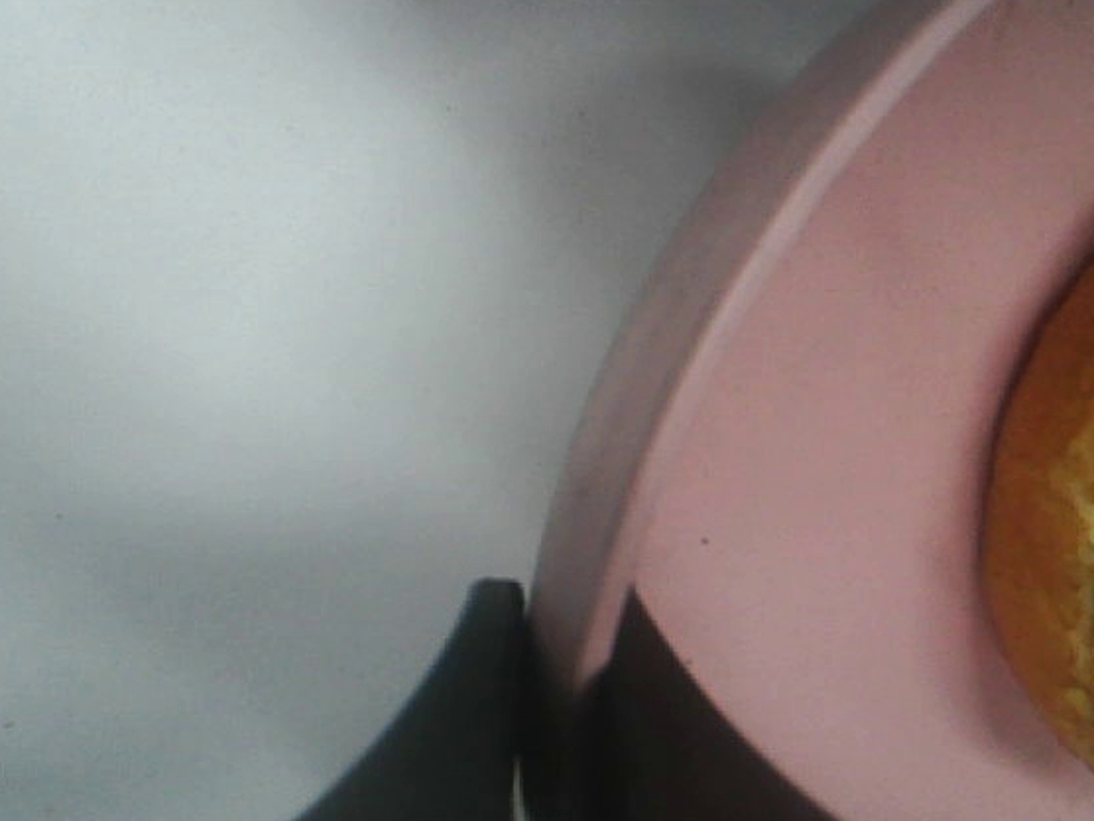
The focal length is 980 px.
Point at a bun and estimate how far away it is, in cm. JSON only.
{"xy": [1077, 530], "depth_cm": 15.2}
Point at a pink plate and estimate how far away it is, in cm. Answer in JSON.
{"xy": [780, 469], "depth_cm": 14.1}
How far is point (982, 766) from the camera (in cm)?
17.4
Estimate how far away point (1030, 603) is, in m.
0.16
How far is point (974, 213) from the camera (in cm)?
14.4
